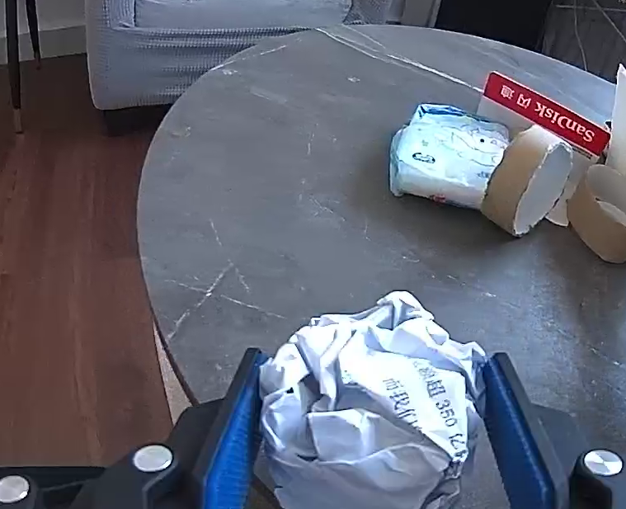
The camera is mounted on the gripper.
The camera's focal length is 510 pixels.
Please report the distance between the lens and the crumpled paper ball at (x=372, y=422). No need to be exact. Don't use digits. Nine centimetres.
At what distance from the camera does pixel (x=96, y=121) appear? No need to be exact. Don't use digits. One hundred seventeen centimetres.
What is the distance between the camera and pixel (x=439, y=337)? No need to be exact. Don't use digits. Eleven centimetres.
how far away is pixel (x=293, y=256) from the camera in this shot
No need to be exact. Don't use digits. Twenty centimetres.
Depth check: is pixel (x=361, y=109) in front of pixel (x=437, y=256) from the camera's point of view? No.
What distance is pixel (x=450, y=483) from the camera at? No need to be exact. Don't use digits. Nine centimetres.
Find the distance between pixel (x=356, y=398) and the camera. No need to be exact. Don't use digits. Ten centimetres.
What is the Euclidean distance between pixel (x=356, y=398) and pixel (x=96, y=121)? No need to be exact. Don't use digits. One hundred twenty-seven centimetres.
